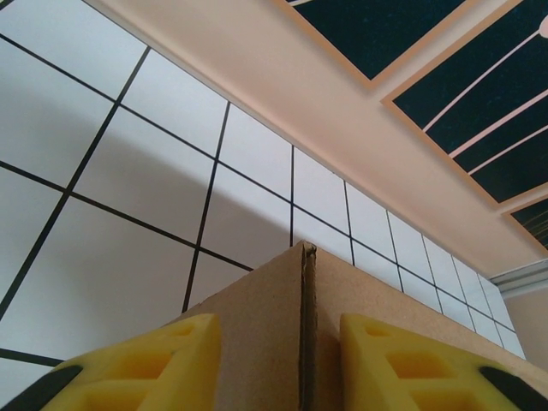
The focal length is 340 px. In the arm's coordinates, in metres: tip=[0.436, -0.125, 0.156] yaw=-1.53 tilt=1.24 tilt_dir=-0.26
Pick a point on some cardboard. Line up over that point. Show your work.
Cardboard: at (280, 312)
Where the gripper would land: (277, 330)
Offset right in the image ≈ 0.002 m
Offset up in the image ≈ 0.006 m
Image right, in the arm's axes = (cos(yaw), sin(yaw)) = (cos(-1.53), sin(-1.53)) = (0.041, -0.999)
Image up, in the arm's axes = (-sin(yaw), cos(yaw)) = (0.999, 0.041)
Move = offset right × image right + offset up × image up = 0.002 × (0.041, -0.999) + 0.006 × (0.999, 0.041) = (0.006, -0.002) m
Goal = tip + move = (0.436, -0.125) + (0.006, -0.002) = (0.442, -0.127) m
Length of the move = √(0.006² + (-0.002)²) = 0.006 m
Lined up before moving (within 0.02 m)? 0.006 < 0.02, so yes
